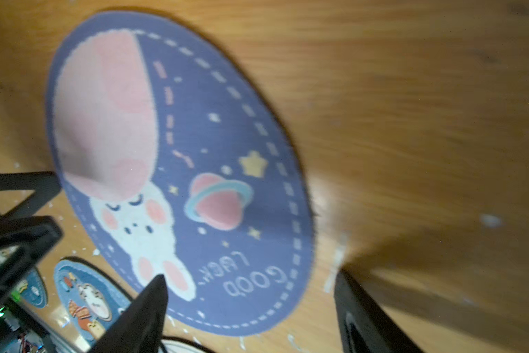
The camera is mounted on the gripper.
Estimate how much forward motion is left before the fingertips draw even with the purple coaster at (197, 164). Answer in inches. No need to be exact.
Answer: 1 in
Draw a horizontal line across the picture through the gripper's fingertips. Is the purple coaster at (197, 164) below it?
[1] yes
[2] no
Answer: [2]
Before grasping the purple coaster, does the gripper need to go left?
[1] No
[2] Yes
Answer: [2]
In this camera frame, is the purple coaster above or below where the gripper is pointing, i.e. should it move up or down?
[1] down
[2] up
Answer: [2]
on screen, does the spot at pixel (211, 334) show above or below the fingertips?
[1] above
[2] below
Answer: [2]
